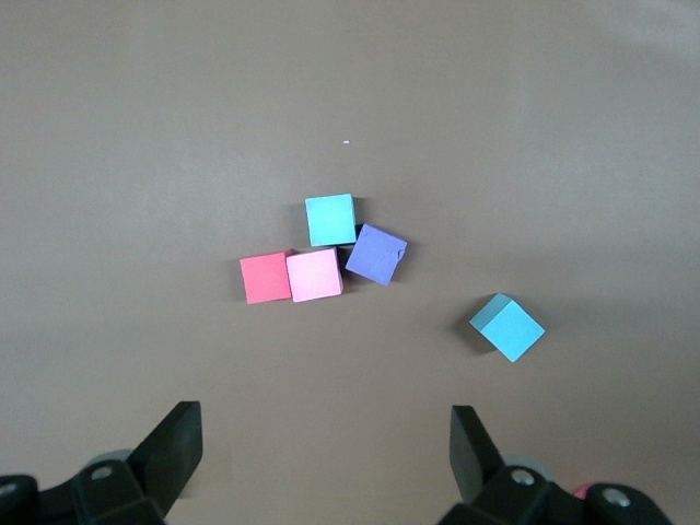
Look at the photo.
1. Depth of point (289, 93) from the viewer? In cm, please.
58.3
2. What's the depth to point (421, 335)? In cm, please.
61.2
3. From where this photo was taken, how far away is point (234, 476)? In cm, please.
64.5
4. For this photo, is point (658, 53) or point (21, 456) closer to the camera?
point (658, 53)
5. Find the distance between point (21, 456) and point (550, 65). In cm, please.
96.8
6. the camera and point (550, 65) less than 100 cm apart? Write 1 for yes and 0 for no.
1
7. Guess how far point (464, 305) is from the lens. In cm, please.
60.5
